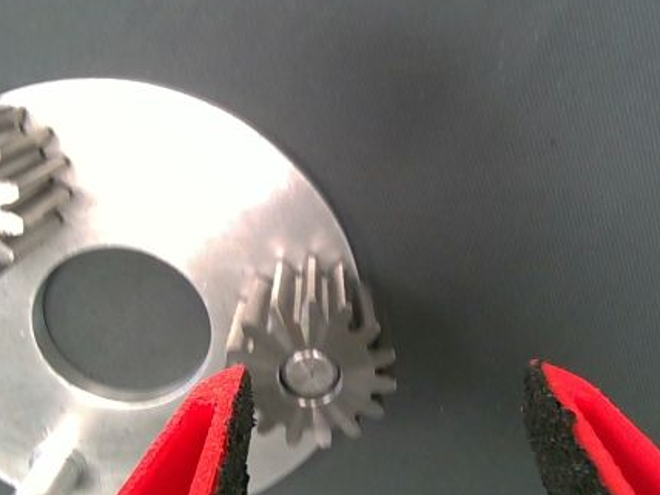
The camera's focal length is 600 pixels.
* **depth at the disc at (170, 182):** 15.1 cm
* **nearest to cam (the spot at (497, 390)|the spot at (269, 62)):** the spot at (269, 62)
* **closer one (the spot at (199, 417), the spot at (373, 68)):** the spot at (199, 417)
